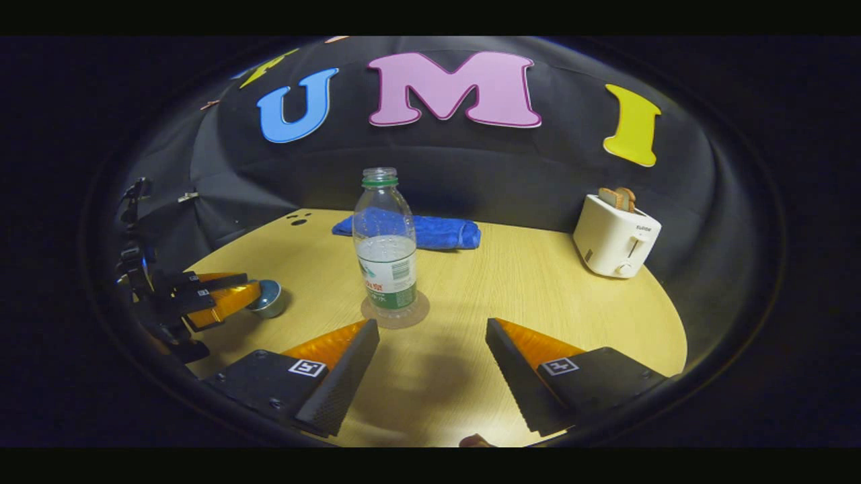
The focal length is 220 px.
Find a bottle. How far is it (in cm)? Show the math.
Position in the image: (384, 229)
Opposite edges: (356, 251), (416, 243)
Size in the image = √((416 − 356)² + (251 − 243)²) = 61 px
True size ≈ 6.1 cm
Distance from the camera = focal length × true size / size in the image = 220 × 6.1 / 61 = 22.0 cm
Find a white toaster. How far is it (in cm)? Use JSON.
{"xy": [614, 240], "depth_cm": 31.2}
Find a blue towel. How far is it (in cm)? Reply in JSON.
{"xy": [444, 234], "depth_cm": 44.9}
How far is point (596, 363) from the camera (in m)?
0.066
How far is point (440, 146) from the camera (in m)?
0.459
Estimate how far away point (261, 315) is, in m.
0.251
